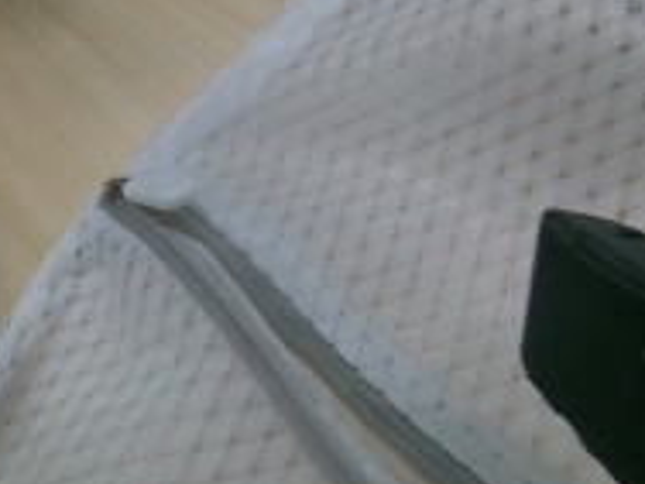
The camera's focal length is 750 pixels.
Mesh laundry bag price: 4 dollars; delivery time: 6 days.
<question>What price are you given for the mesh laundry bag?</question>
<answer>4 dollars</answer>
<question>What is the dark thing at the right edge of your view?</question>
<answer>It looks like part of a black gripper finger, probably your own.</answer>
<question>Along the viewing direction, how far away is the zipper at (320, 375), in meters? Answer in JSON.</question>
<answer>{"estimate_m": 0.155}</answer>
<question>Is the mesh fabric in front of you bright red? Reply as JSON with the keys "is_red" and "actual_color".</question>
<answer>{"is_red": false, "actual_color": "white"}</answer>
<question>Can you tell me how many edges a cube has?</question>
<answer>A cube has 12 edges.</answer>
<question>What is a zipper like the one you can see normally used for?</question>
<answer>It is used to open and close an opening in fabric, such as in a bag or garment.</answer>
